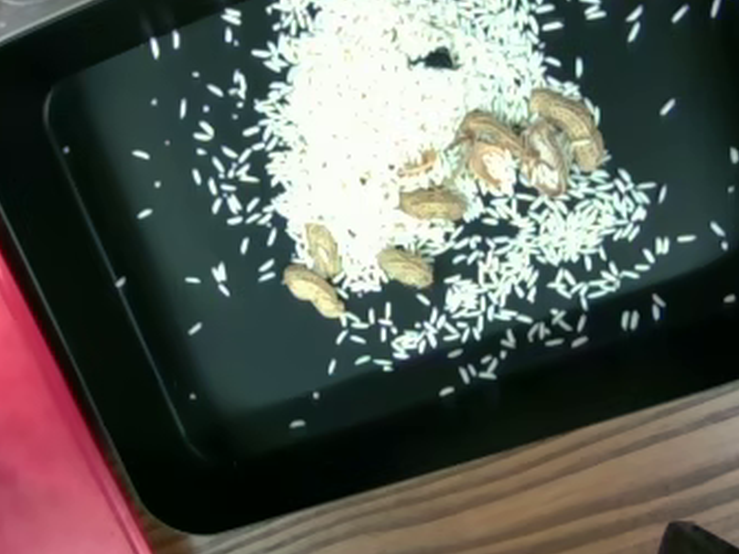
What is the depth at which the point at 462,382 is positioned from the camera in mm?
286

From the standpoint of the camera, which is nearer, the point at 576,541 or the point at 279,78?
the point at 279,78

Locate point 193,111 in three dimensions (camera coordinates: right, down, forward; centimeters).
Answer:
(-6.5, -6.1, 26.0)

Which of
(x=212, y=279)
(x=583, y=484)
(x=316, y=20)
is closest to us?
(x=316, y=20)

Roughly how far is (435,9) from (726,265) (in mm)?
142

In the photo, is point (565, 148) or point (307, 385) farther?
point (307, 385)

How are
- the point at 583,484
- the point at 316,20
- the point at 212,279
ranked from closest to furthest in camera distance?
1. the point at 316,20
2. the point at 212,279
3. the point at 583,484

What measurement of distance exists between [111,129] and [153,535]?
173 mm

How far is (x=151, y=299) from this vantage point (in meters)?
0.28

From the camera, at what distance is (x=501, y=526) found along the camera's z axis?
303mm

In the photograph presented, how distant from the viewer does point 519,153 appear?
260 millimetres

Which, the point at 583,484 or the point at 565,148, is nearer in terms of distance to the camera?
the point at 565,148

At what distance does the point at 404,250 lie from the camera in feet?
0.88

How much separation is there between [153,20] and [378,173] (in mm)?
95

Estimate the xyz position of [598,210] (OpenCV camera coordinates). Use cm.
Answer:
(8.3, -2.4, 26.8)

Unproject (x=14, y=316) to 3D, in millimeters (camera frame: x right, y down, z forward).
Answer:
(-144, 16, 278)

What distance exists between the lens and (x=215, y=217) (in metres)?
0.27

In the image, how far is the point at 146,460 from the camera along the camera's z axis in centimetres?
26.6

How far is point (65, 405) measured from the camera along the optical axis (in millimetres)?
275

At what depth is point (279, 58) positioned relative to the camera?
0.26 meters

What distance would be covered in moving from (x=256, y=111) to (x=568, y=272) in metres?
0.13

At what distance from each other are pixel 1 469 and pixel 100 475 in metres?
0.05

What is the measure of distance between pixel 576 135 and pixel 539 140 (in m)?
0.01
